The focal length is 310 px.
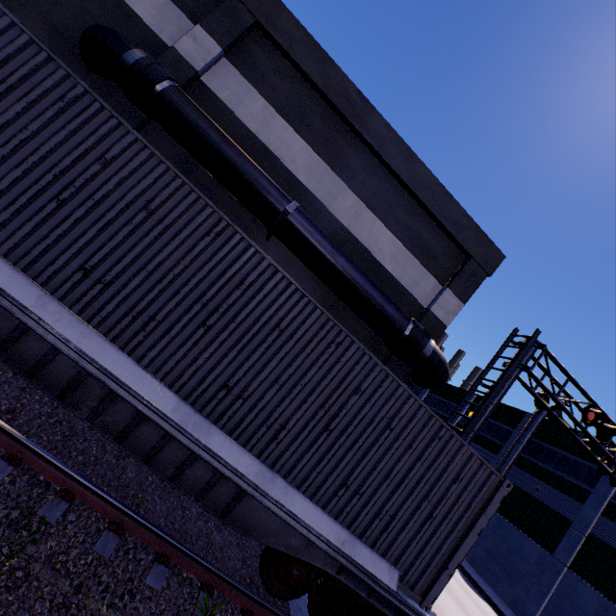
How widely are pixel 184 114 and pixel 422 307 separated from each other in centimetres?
896

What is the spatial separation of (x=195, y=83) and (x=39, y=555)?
10830 millimetres

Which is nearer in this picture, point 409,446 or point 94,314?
point 94,314

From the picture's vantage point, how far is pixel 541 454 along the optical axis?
28.4 meters

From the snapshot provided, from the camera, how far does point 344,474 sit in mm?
5023

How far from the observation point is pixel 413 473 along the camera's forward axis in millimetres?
5270

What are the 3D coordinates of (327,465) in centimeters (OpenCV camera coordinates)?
(32, 253, 496)

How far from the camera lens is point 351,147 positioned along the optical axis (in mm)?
10062

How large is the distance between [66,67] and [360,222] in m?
7.80

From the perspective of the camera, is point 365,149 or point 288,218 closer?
point 288,218

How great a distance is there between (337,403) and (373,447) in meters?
0.98

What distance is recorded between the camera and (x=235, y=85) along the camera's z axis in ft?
30.3

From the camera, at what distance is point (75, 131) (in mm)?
4148

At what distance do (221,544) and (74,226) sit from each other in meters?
5.62

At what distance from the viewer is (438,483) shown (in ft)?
17.6

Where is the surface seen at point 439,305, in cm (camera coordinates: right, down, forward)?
(450, -8, 1055)

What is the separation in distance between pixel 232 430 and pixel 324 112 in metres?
9.80

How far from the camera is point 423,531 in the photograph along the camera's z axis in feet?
17.4

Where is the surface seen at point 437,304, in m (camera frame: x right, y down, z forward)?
(4.43, -0.12, 10.54)

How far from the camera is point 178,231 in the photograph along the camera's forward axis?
445 cm

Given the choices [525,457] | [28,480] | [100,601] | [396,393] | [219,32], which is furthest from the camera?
[525,457]

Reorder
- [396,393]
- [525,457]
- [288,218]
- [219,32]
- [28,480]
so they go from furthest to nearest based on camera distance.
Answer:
[525,457] > [219,32] > [288,218] > [396,393] > [28,480]

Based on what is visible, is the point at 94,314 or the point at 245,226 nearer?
the point at 94,314
